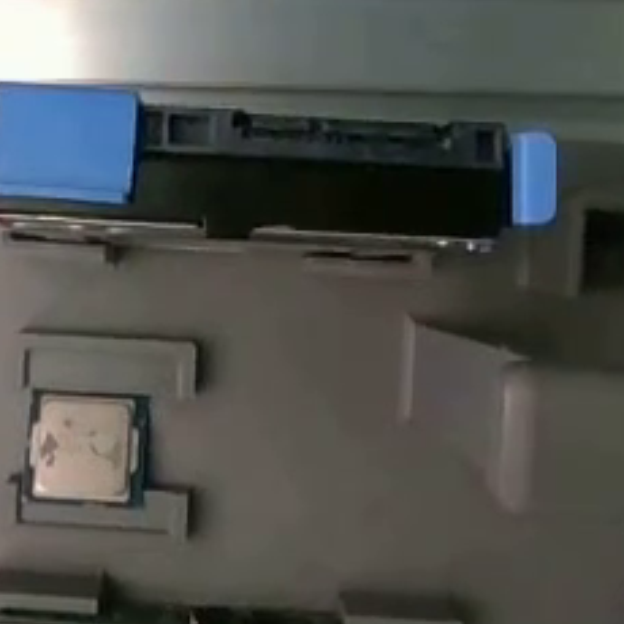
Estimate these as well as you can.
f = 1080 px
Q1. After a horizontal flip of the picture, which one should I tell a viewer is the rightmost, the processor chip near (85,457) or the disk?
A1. the processor chip

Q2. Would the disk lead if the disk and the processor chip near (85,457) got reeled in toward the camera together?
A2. yes

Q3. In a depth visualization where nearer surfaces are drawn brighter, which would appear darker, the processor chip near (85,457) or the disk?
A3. the processor chip

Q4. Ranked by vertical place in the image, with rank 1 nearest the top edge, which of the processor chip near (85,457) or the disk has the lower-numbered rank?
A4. the disk

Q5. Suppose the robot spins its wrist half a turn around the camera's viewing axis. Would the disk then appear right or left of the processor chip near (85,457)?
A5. left

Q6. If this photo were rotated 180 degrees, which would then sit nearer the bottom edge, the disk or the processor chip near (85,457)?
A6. the disk

